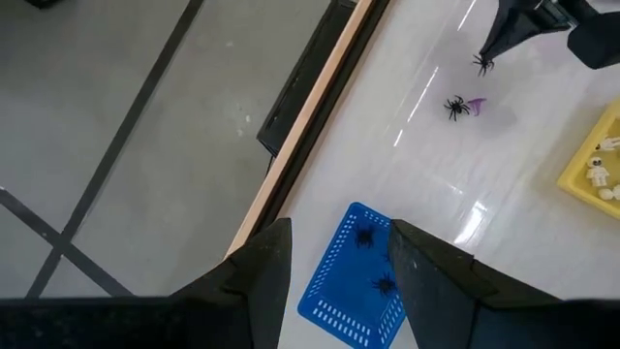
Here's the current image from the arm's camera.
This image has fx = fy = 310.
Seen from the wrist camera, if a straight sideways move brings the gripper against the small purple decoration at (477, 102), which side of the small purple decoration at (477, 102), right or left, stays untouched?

right

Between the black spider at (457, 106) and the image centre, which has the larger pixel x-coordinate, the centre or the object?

the object

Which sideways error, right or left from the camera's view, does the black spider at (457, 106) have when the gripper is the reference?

right

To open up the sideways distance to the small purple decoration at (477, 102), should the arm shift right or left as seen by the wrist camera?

left

